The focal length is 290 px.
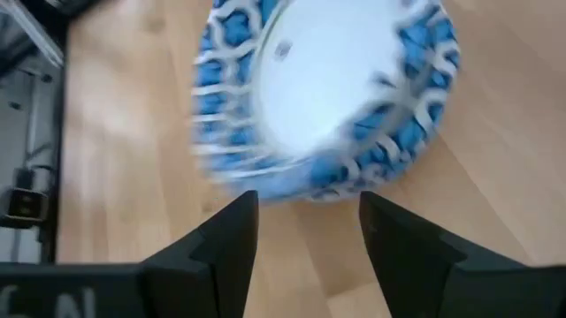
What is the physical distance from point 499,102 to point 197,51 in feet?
1.19

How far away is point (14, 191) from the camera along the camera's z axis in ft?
1.29

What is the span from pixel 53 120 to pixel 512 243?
2.136ft

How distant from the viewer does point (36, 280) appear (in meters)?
0.04

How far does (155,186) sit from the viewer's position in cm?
34.8

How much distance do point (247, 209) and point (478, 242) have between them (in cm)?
19.5

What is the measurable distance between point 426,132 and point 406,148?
16mm

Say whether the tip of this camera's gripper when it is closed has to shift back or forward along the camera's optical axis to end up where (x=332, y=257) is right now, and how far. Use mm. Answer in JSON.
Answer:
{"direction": "forward", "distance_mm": 127}

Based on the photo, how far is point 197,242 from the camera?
66 mm

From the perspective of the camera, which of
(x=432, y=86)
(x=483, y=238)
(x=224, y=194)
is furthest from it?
(x=224, y=194)

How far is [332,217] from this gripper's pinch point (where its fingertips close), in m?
0.15

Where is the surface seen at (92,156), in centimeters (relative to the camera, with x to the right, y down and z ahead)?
(-28.2, -0.4, 42.5)

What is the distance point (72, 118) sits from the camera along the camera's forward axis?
0.49m

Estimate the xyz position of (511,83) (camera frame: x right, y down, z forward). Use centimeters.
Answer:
(18.8, -6.2, 23.1)

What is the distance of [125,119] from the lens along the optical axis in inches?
16.65

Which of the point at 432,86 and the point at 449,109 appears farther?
the point at 449,109

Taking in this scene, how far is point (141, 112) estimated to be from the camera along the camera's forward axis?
1.354 feet

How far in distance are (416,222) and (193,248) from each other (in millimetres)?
59

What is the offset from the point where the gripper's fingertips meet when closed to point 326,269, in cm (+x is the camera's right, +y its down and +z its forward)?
(2.7, 7.2, 12.5)

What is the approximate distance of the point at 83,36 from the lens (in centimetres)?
58.7

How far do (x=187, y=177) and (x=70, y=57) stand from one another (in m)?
0.46

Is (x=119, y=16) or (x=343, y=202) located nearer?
(x=343, y=202)

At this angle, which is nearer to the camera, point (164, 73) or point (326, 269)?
point (326, 269)

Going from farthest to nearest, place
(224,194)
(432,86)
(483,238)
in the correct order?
(224,194) → (483,238) → (432,86)

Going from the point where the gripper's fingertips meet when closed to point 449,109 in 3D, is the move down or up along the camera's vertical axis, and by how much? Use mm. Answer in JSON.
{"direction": "up", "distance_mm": 62}

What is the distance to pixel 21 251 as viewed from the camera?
0.39m

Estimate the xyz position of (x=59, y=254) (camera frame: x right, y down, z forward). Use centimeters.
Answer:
(-29.4, 12.7, 37.7)
